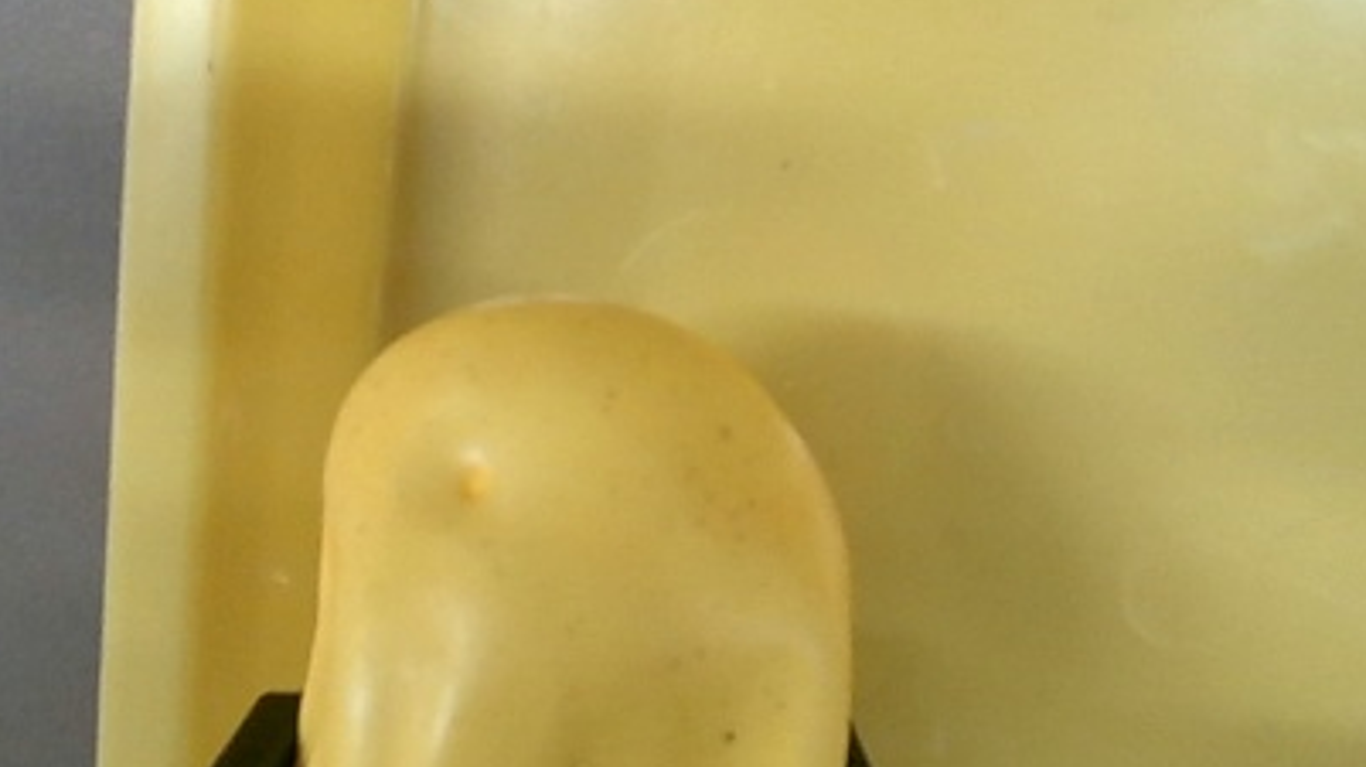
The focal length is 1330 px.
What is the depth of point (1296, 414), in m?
0.18
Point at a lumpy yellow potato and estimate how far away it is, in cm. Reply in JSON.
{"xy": [580, 676], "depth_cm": 12.2}
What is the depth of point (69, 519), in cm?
22.5
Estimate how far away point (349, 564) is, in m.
0.13
